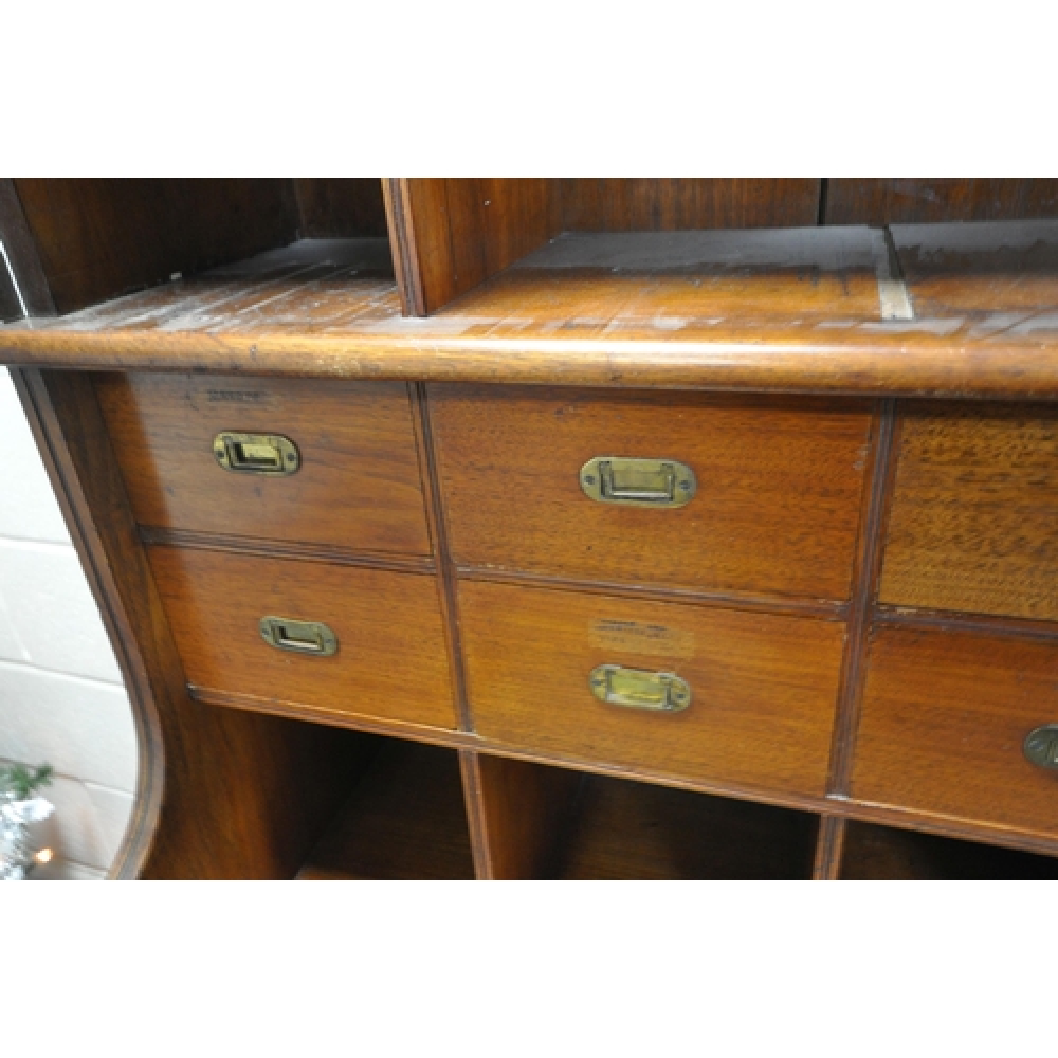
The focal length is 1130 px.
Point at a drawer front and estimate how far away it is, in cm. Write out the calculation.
Position in the image: (688, 544)
Edges: (443, 468), (858, 506)
Span in pixels = sqrt((858 - 443)^2 + (506 - 468)^2) = 417 px
Physical span ≈ 27.0 cm
Distance from the camera = focal length * physical span / span in pixels = 1130 * 27.0 / 417 = 73.2 cm
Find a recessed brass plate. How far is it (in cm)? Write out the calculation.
Position in the image: (637, 481)
Edges: (580, 477), (697, 487)
Span in pixels = sqrt((697 - 580)^2 + (487 - 477)^2) = 117 px
Physical span ≈ 7.6 cm
Distance from the camera = focal length * physical span / span in pixels = 1130 * 7.6 / 117 = 73.4 cm
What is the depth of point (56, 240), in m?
0.813
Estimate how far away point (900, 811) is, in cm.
79.9
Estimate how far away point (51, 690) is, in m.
1.136
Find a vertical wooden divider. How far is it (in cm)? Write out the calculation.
Position in the image: (462, 233)
Edges: (394, 261), (557, 195)
Span in pixels = sqrt((557 - 394)^2 + (261 - 195)^2) = 176 px
Physical span ≈ 12.3 cm
Distance from the camera = focal length * physical span / span in pixels = 1130 * 12.3 / 176 = 79.0 cm
